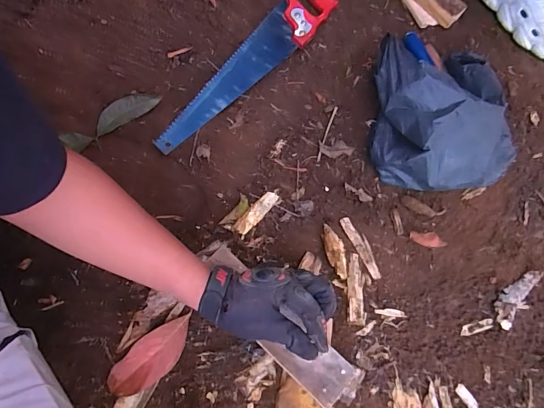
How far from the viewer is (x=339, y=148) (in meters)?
0.651

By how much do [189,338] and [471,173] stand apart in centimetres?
50.2

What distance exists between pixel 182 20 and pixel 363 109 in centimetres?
35.9

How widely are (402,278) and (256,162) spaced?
0.289 m

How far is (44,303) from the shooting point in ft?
1.596

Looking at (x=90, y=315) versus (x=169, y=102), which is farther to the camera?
(x=169, y=102)

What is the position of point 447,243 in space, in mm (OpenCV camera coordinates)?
(279, 63, 611)

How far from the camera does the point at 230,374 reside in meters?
0.491

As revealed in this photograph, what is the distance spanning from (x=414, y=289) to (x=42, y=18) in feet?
2.303

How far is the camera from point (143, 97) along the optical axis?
59.5 centimetres

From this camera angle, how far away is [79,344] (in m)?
0.475

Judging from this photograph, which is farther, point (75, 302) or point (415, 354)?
point (415, 354)

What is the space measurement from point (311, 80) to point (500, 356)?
0.540m

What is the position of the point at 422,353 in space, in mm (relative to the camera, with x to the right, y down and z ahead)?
(215, 215, 548)

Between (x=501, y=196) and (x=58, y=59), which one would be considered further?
(x=501, y=196)

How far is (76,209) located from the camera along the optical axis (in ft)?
1.247

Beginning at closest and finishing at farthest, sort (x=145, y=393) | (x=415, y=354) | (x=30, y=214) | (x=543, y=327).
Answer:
(x=30, y=214), (x=145, y=393), (x=415, y=354), (x=543, y=327)

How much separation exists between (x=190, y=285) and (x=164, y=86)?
36.1cm

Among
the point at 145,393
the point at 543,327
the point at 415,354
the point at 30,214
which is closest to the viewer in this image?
the point at 30,214

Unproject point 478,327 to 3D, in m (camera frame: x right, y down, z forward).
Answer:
(0.308, 0.186, 0.575)

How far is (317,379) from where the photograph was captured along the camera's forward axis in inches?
18.25

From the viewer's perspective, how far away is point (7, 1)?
21.64 inches

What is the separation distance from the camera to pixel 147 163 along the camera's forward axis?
58.9cm
